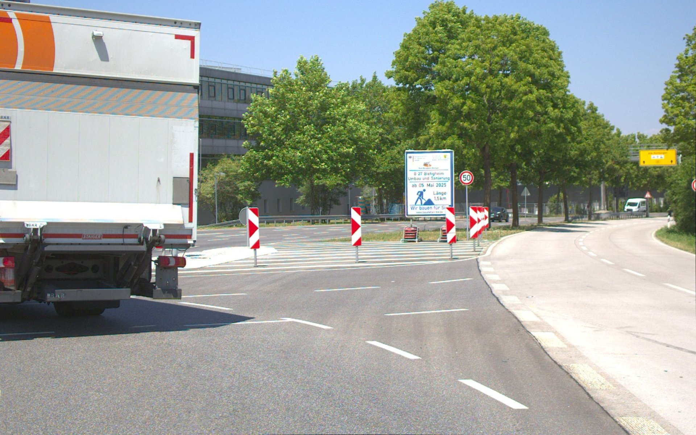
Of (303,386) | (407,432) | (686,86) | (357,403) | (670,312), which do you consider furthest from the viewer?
(686,86)

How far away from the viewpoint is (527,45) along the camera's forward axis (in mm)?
69868

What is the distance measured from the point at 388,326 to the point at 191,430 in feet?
24.2

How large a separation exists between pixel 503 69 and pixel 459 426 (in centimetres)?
6507

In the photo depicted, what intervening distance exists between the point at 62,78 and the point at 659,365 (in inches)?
265

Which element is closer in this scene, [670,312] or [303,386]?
[303,386]

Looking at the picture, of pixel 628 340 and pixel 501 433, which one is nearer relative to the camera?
pixel 501 433

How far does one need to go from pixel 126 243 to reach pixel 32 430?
543 centimetres

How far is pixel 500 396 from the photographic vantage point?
382 inches

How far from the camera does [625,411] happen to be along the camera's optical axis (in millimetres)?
9085

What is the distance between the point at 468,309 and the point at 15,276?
706cm

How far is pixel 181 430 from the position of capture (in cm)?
813

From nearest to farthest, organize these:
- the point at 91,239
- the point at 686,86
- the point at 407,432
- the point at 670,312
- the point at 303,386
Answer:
1. the point at 407,432
2. the point at 303,386
3. the point at 91,239
4. the point at 670,312
5. the point at 686,86

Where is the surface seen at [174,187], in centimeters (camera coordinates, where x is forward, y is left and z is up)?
(1372, 189, 28)

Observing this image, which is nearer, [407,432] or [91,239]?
[407,432]

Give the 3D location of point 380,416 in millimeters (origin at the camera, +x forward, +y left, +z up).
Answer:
(8876, -246, -1444)

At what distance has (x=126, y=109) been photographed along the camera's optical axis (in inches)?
527

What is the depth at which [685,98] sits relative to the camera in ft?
218

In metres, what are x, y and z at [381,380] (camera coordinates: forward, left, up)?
(10.53, -0.30, -1.41)

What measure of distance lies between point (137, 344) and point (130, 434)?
16.9 ft

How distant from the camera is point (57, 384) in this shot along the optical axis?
10346mm

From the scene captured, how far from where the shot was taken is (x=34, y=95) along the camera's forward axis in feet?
42.3

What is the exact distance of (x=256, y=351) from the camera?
1256 centimetres
